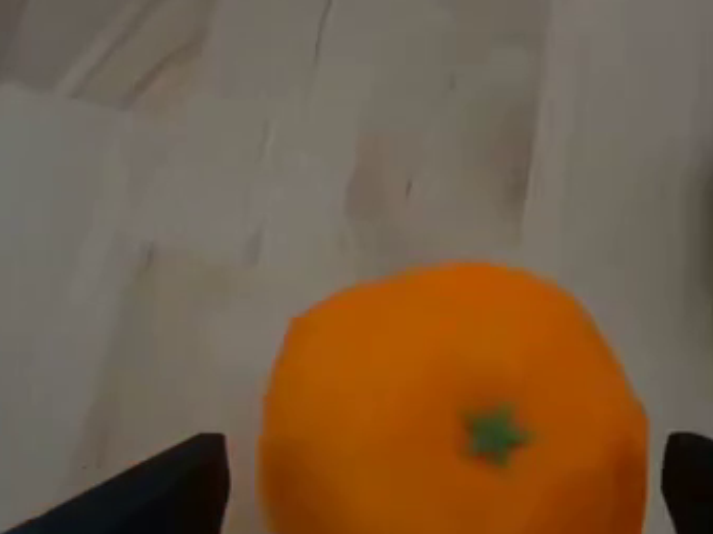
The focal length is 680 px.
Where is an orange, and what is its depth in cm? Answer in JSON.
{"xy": [453, 459], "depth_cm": 10.8}
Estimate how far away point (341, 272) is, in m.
0.175
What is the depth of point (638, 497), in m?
0.121
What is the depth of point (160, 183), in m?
0.173
